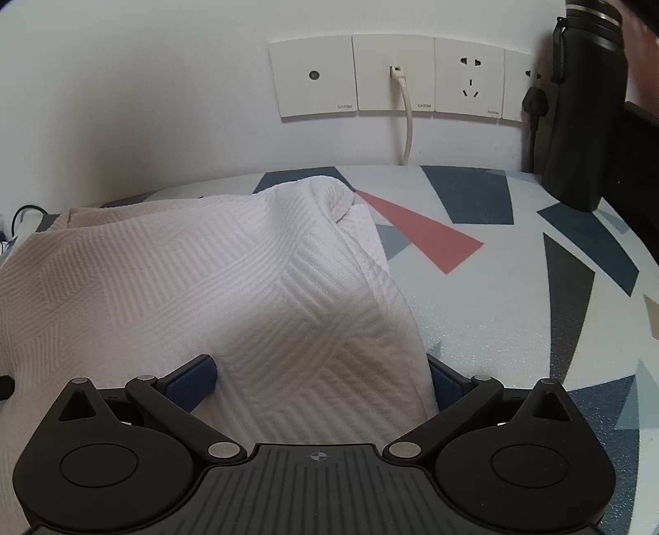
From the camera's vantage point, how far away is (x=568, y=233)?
219 millimetres

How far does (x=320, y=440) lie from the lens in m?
0.116

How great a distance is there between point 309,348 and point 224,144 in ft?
0.982

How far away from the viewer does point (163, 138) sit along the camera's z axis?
1.085 feet

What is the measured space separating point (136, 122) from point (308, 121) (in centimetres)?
22.6

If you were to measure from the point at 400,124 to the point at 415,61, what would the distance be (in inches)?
3.13

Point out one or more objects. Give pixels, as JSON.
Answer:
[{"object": "black bottle", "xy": [585, 107]}, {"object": "pale cable", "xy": [408, 124]}]

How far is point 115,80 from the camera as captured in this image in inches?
10.54

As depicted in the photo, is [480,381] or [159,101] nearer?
[480,381]

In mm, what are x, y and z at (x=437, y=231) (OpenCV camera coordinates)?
(102, -42, 237)

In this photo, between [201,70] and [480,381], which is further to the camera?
[201,70]

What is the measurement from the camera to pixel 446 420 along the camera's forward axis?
0.067m

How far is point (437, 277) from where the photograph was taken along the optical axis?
7.97 inches

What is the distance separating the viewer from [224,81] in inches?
11.12

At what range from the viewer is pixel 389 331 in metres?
0.135

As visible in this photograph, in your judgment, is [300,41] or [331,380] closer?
[331,380]

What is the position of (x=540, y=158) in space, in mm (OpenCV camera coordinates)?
(287, -158, 288)

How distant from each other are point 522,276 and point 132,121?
0.462 m
